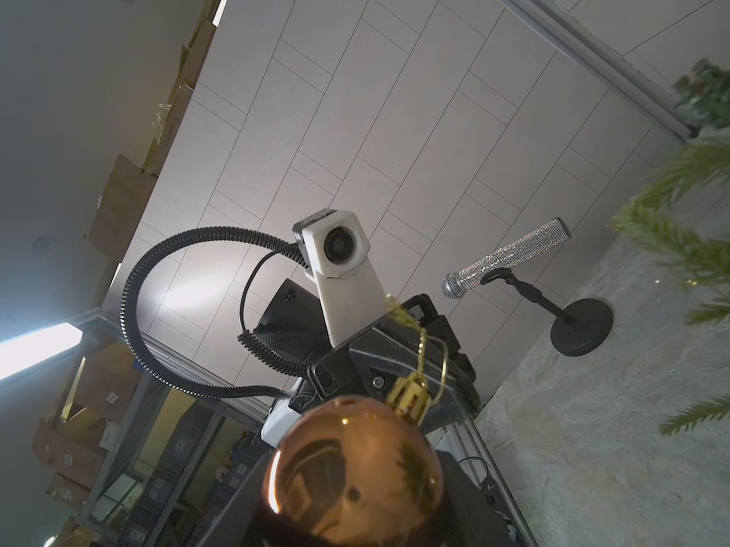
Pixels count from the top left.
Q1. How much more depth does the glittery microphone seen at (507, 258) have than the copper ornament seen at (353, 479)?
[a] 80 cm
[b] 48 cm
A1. b

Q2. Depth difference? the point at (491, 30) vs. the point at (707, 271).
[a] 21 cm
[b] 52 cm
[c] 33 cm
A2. b

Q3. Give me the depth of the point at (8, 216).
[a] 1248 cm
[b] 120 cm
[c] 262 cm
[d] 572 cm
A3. b

